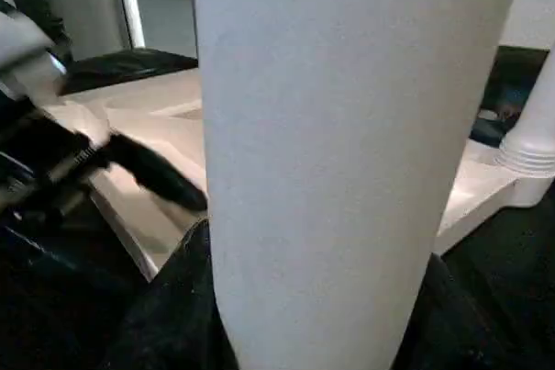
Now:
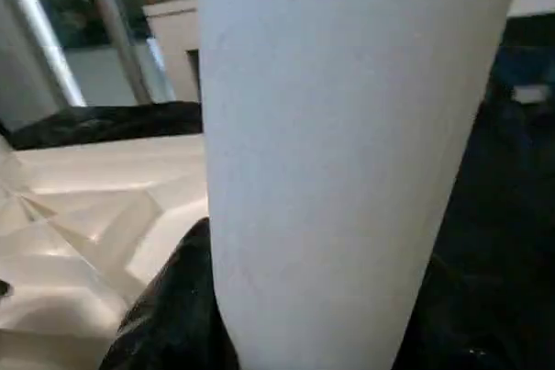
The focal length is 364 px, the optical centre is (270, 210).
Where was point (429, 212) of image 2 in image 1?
moved
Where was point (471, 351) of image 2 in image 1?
on the gripper
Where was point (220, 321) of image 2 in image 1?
on the gripper
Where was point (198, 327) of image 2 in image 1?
on the gripper
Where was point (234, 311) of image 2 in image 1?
on the gripper
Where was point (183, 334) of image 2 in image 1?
on the gripper
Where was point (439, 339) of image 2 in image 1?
on the gripper
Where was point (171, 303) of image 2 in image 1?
on the gripper
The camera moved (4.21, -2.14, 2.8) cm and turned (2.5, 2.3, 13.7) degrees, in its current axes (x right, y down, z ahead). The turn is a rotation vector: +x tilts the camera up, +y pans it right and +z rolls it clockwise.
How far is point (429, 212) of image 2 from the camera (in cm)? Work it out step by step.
Match in image 1: it moved, so can't triangulate
Depth ≈ 5.6 cm
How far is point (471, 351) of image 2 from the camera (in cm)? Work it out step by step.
Match in image 1: it moves with the camera, so can't triangulate
Depth ≈ 5.8 cm
